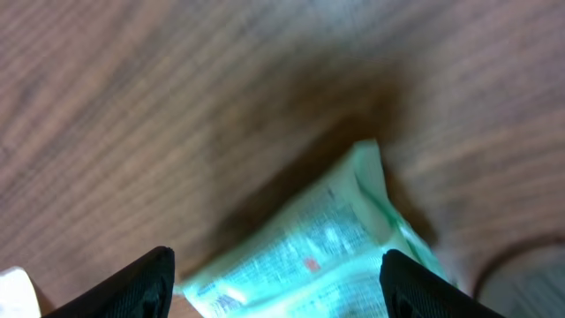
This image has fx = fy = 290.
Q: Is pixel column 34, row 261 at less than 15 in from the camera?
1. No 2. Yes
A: 2
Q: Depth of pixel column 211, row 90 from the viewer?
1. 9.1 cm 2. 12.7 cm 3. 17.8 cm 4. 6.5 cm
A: 2
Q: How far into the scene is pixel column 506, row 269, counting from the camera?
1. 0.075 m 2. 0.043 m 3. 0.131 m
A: 3
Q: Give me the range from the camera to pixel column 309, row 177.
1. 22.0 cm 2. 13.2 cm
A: 2
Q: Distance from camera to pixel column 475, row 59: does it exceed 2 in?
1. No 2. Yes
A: 2
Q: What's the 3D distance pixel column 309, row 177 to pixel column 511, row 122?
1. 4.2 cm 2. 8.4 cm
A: 2
